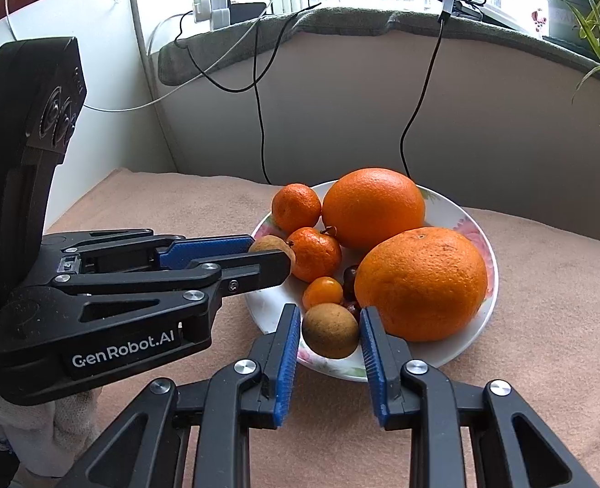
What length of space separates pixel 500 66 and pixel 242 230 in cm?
36.2

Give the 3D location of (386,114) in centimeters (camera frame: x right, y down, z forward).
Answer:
(11.3, -17.3, 33.6)

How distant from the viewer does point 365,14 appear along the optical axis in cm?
25.7

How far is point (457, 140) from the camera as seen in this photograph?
1.041 feet

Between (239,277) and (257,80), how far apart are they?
32.2 centimetres

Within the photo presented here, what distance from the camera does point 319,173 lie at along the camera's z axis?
44.0 centimetres

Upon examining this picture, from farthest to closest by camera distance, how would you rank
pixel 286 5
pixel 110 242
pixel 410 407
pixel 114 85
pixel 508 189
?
pixel 286 5, pixel 114 85, pixel 508 189, pixel 110 242, pixel 410 407

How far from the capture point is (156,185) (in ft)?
1.19

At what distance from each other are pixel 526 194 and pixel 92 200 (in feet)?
2.27

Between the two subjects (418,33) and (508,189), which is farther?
(508,189)

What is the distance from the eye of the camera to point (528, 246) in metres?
0.20

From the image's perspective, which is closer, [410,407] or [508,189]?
[410,407]

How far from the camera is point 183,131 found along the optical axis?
1.635 feet

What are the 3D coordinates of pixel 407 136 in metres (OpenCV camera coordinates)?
(0.145, -0.147, 0.344)

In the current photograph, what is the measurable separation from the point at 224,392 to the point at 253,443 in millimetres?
97

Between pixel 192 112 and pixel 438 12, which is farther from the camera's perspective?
pixel 192 112

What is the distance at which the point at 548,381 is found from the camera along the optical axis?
114 mm

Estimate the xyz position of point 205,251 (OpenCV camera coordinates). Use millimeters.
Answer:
(-51, 4, 147)

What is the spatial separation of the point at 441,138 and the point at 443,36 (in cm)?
14.2

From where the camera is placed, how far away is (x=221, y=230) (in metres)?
0.27

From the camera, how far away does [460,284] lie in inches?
4.42

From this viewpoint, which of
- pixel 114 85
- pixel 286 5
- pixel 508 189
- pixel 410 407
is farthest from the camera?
pixel 286 5

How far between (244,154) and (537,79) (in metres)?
0.47
